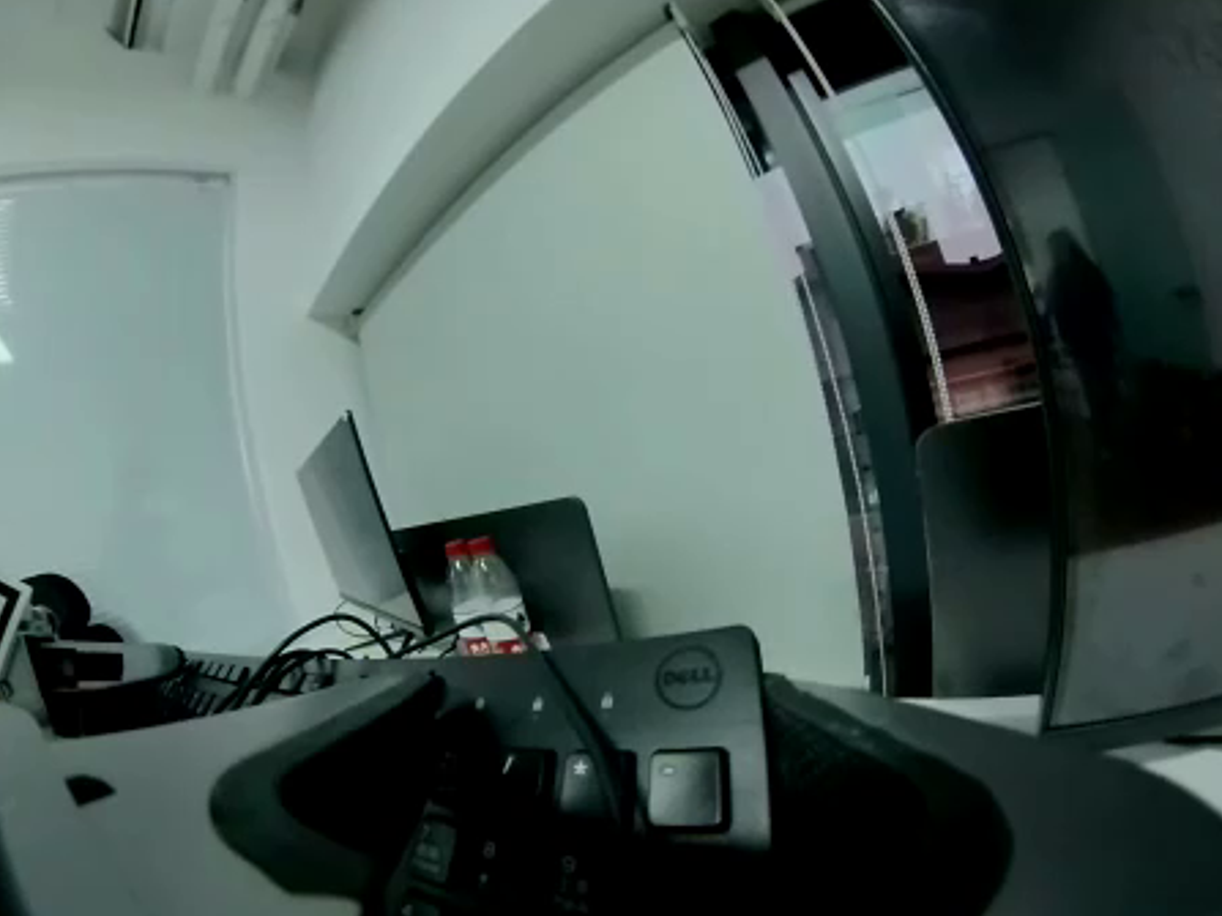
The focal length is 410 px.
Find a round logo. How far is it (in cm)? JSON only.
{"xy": [687, 676], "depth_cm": 7.6}
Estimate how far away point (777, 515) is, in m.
0.54
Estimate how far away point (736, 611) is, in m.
0.60
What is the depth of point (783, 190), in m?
0.51
